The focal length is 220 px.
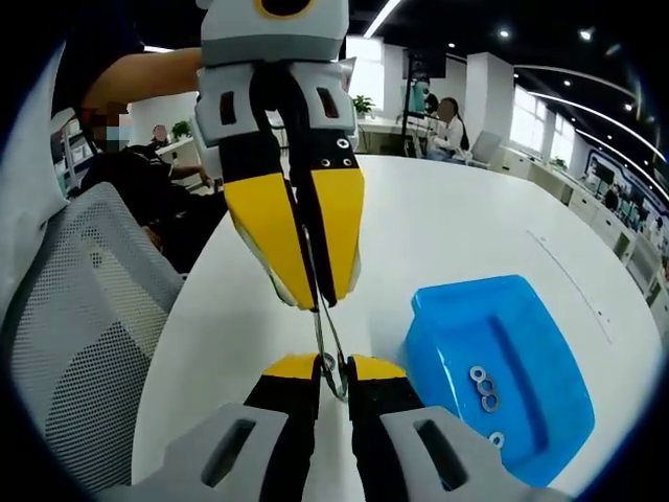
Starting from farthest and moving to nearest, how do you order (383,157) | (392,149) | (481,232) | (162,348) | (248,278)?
(392,149), (383,157), (481,232), (248,278), (162,348)

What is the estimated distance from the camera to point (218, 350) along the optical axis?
152 mm

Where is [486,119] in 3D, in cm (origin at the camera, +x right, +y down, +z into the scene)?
(260.8, -236.3, 262.1)

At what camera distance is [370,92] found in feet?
10.671

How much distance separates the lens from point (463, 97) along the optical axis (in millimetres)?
3010

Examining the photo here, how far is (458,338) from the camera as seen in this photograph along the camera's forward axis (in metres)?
0.161

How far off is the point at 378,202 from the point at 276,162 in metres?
0.315

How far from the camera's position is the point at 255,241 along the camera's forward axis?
0.067 m

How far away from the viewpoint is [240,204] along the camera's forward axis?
0.066 meters

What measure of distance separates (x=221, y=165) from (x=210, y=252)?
220 mm

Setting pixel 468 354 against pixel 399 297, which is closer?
pixel 468 354

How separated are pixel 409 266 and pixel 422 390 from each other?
14.3cm

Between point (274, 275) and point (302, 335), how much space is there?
0.117m

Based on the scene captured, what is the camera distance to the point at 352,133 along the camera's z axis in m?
0.087

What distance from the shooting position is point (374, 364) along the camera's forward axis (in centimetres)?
9.0

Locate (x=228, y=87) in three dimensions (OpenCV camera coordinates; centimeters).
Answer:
(-5.1, -8.0, 7.3)

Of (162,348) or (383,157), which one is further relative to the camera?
(383,157)

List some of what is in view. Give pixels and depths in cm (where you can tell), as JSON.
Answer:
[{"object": "tweezers", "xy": [331, 339]}, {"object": "white square pillar", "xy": [486, 99], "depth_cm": 238.2}, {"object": "grey mesh office chair", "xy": [95, 346]}]
